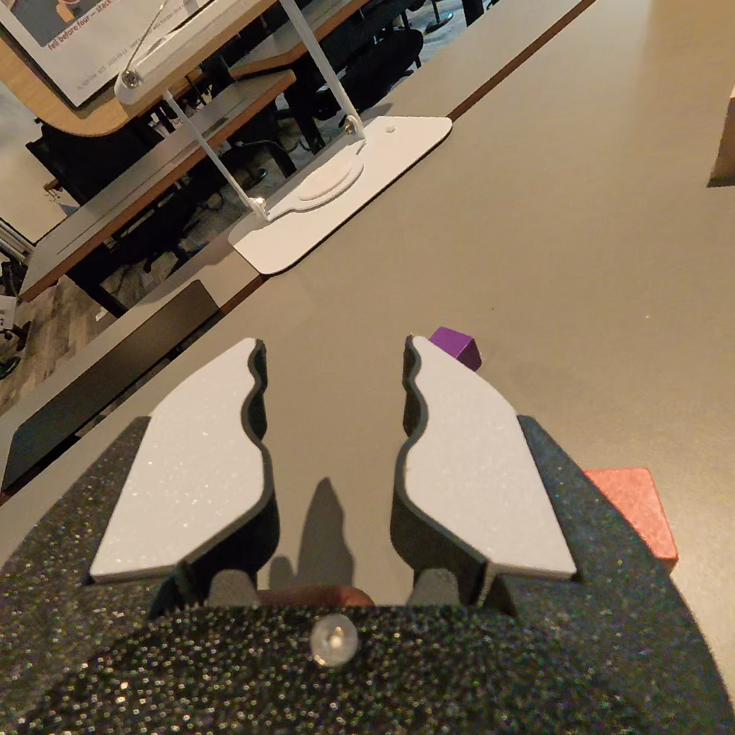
Now find how far pixel [33, 518] is from pixel [420, 450].
A) 0.892 meters
B) 0.349 meters
C) 0.557 meters
=> B) 0.349 meters
Pixel [33, 518] or pixel [397, 516]: which one is nearer the camera?
A) pixel [397, 516]
B) pixel [33, 518]
=> A) pixel [397, 516]
Which is closest to the camera between pixel [716, 294] and pixel [275, 185]?
A) pixel [275, 185]
B) pixel [716, 294]
=> B) pixel [716, 294]
How far are pixel [397, 516] and pixel [351, 22] from each other?
A) 1.899 meters
B) 0.403 meters
C) 4.124 meters
D) 0.874 meters
=> A) 1.899 meters
Which of pixel [351, 22] and pixel [377, 46] is at the greater distance from the camera?
A) pixel [377, 46]
B) pixel [351, 22]
=> A) pixel [377, 46]
Compute the depth of pixel [420, 450] in camera coordinates.
A) 0.178 meters
B) 0.376 meters
C) 0.085 meters
D) 0.791 meters
=> C) 0.085 meters
Distance of pixel [716, 294] relative to pixel [377, 46]?
A) 5.053 meters
B) 2.334 meters
=> B) 2.334 meters
